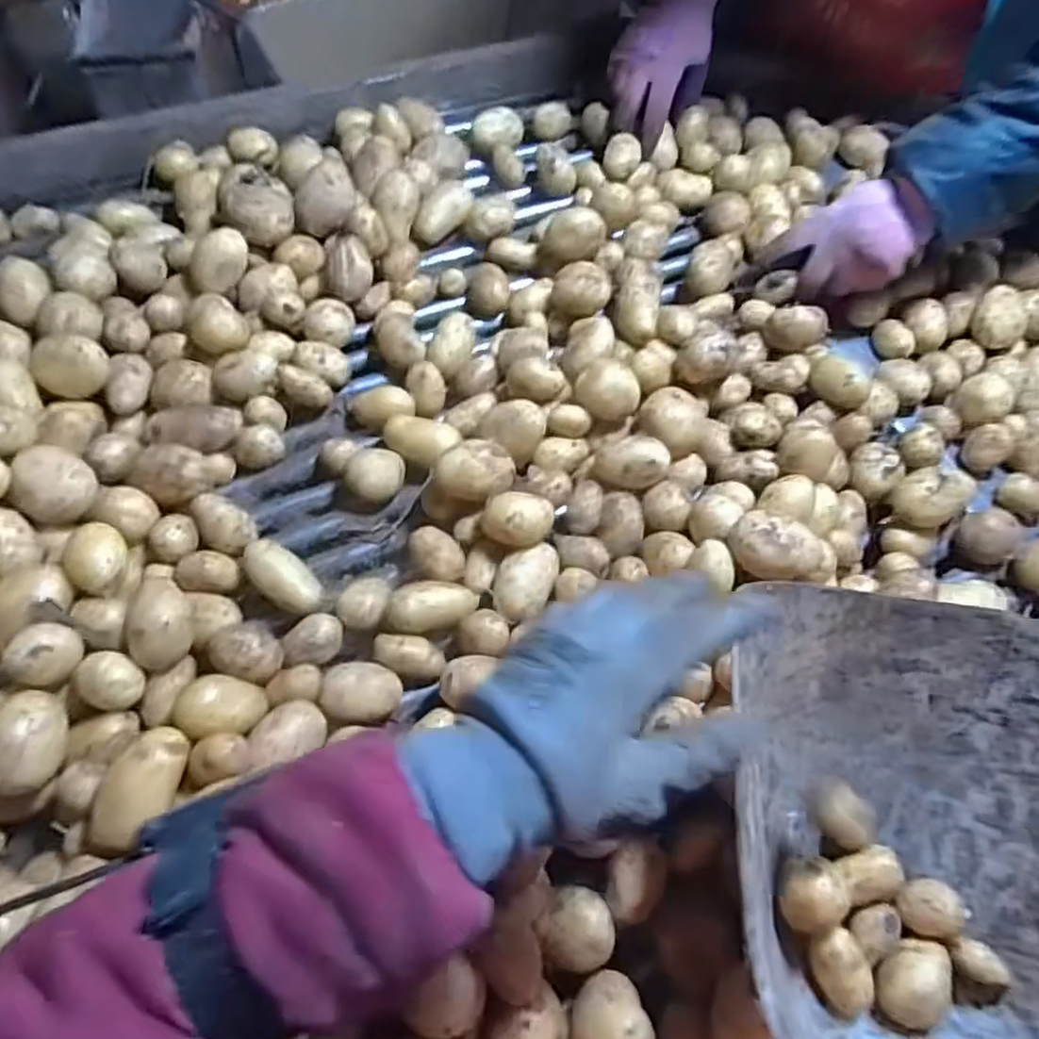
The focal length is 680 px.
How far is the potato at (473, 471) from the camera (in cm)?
51.7
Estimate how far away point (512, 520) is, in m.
0.490
